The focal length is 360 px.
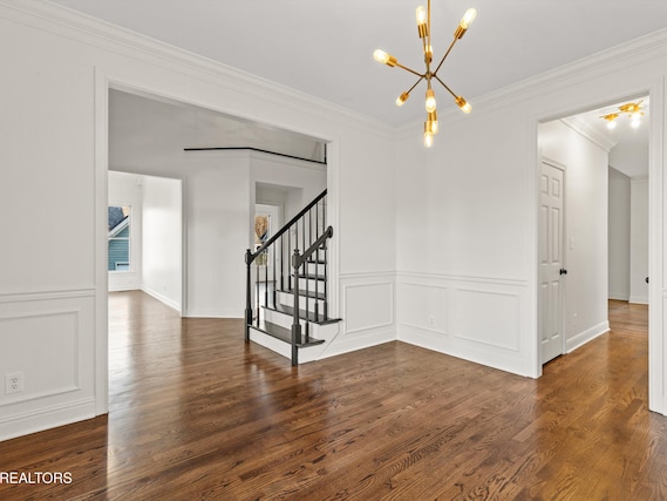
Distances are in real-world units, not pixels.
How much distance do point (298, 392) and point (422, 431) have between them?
3.53ft

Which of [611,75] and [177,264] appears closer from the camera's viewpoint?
[611,75]

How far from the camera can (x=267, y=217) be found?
11.0 meters

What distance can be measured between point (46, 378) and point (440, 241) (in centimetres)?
374

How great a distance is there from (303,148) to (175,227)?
292 cm

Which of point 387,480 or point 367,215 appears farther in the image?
point 367,215

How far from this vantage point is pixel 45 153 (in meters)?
2.41

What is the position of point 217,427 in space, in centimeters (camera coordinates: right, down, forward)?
(-77, 118, 242)

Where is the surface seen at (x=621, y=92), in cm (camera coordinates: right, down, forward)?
(228, -125, 279)

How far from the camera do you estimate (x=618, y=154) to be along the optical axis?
6.08m

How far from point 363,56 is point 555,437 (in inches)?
123

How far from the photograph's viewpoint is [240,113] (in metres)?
3.32

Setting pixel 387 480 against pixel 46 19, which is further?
pixel 46 19

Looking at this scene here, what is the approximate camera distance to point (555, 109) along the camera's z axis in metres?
3.19

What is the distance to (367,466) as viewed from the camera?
199cm

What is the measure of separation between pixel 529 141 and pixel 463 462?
285 centimetres

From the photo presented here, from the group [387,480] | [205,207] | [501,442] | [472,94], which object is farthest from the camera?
[205,207]

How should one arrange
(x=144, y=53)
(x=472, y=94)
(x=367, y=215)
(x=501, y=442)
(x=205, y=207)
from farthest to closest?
(x=205, y=207)
(x=367, y=215)
(x=472, y=94)
(x=144, y=53)
(x=501, y=442)

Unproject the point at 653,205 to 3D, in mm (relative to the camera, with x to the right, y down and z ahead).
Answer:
(2390, -333, 2634)

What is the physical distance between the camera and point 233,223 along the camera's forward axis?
6.26 m

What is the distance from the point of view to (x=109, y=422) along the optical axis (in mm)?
2481

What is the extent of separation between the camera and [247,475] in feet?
6.28

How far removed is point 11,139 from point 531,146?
4045mm
